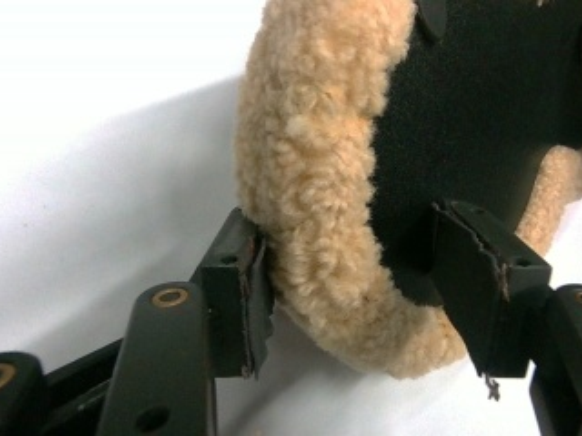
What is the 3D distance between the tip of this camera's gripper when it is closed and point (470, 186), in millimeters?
38

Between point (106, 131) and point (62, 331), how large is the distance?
0.224ft

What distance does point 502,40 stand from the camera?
0.099 m

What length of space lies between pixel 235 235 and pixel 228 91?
0.330 feet

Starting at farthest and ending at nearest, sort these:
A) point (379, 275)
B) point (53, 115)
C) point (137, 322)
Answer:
point (53, 115), point (379, 275), point (137, 322)

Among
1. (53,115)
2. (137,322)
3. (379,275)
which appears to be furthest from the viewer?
(53,115)

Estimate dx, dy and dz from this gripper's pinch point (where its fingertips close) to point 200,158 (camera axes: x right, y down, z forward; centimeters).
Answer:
(-5.1, -2.4, 3.7)

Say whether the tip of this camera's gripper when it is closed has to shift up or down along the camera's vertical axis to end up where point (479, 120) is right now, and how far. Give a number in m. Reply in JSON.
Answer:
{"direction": "up", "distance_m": 0.029}

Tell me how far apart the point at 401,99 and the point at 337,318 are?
0.167ft

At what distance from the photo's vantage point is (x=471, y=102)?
3.86 inches

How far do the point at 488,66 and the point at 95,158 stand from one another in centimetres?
12.3

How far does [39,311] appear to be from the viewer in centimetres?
11.0

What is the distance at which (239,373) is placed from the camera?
0.076 meters

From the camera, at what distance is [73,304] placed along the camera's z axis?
0.113 m

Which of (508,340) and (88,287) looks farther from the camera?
(88,287)

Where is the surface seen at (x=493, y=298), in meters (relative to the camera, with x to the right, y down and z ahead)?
(0.038, 0.015, 0.071)

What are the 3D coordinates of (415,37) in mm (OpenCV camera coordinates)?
(26, -38, 81)

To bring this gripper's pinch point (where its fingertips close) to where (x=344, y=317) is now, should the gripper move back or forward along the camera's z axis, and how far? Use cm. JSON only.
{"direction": "back", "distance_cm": 2.1}

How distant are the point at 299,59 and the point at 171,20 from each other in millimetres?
130

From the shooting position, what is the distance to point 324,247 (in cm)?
8.3

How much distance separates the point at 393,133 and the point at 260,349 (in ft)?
0.177

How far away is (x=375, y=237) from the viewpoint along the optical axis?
9.0cm

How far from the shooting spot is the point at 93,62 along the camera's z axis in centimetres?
15.3

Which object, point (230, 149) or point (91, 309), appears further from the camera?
point (230, 149)

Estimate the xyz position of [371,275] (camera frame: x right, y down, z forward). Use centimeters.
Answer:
(1.9, 1.3, 9.0)

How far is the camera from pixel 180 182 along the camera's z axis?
0.460 ft

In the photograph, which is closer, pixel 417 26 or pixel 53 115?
pixel 417 26
